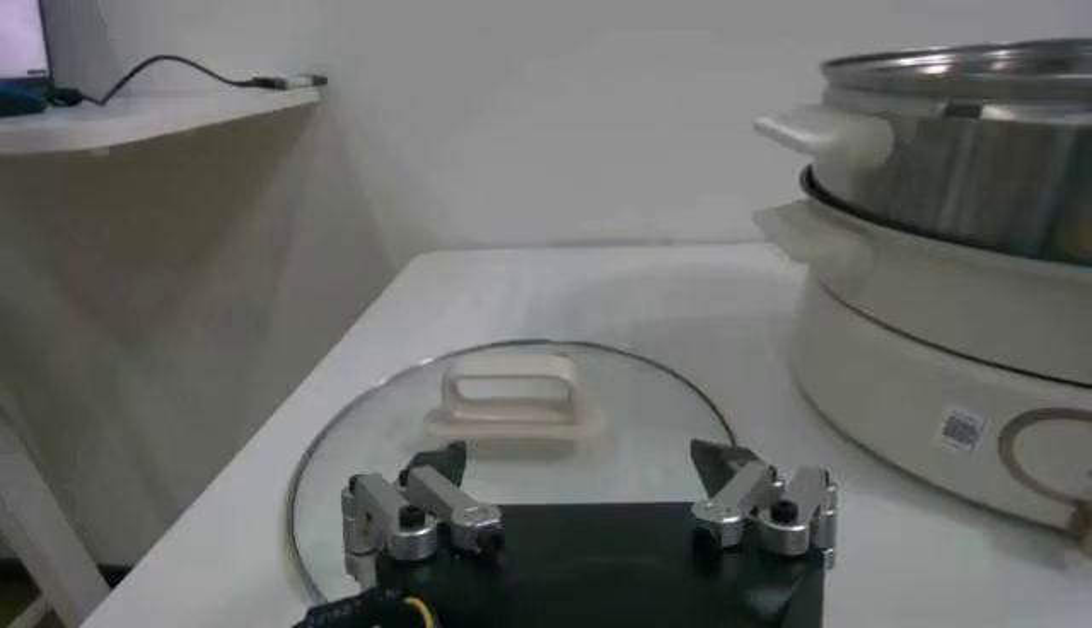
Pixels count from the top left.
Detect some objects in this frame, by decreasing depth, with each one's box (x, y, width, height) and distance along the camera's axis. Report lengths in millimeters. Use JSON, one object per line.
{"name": "black cable", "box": [44, 55, 284, 53], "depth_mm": 580}
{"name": "glass pot lid", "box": [822, 39, 270, 67], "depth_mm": 391}
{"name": "glass pot lid", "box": [287, 340, 447, 262], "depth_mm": 354}
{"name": "white electric cooker", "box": [756, 41, 336, 512], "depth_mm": 277}
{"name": "stainless steel steamer pot", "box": [756, 39, 336, 226], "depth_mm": 236}

